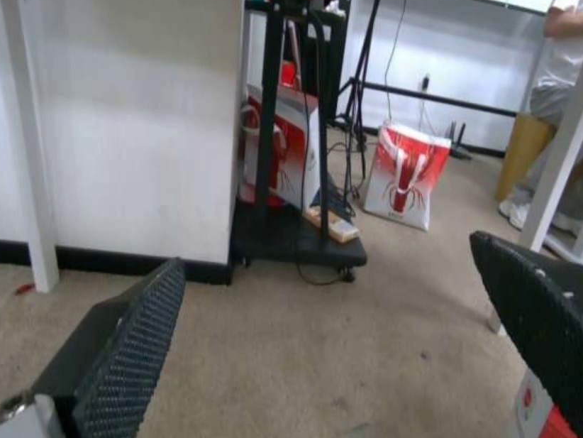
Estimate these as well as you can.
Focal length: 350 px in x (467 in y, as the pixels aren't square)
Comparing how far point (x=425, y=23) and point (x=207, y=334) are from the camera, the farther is point (x=425, y=23).
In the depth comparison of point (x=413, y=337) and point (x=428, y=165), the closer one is point (x=413, y=337).
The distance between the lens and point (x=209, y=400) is 660 mm.
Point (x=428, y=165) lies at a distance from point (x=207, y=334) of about 1025 mm.
